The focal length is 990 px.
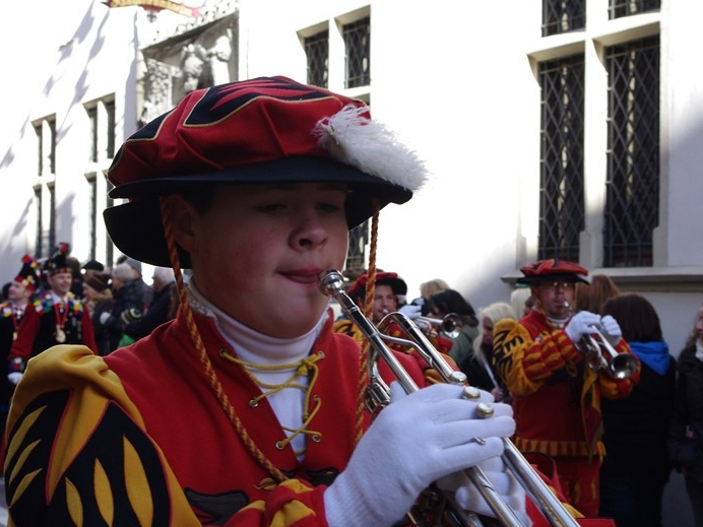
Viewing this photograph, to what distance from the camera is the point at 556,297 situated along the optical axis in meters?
5.95

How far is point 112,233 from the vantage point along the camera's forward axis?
221 cm

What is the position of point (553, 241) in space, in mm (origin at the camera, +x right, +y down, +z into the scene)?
(1742, -193, 8565)

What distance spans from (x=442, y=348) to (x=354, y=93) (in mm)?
5266

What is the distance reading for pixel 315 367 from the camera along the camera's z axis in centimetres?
200

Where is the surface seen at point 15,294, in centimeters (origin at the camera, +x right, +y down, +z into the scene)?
(-327, 31, 967)

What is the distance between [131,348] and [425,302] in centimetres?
542

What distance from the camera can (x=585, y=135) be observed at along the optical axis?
26.3 ft

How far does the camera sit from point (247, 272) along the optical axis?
72.7 inches

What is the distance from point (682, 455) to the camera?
18.4 feet

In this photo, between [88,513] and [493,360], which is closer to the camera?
[88,513]

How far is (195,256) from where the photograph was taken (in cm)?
200

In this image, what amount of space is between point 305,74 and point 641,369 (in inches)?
271

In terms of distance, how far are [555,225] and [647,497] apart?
3.17 m

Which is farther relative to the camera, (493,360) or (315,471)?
(493,360)

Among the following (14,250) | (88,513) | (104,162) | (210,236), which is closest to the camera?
(88,513)

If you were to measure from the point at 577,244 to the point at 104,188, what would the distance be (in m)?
9.91

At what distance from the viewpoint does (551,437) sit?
18.6ft

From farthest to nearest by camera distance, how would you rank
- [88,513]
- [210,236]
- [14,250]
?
[14,250] > [210,236] > [88,513]

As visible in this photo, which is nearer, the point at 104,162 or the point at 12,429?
the point at 12,429

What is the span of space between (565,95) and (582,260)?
1533 mm

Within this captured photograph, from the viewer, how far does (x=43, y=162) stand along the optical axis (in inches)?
746

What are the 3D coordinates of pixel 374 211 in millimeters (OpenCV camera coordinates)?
(50, -113, 2162)
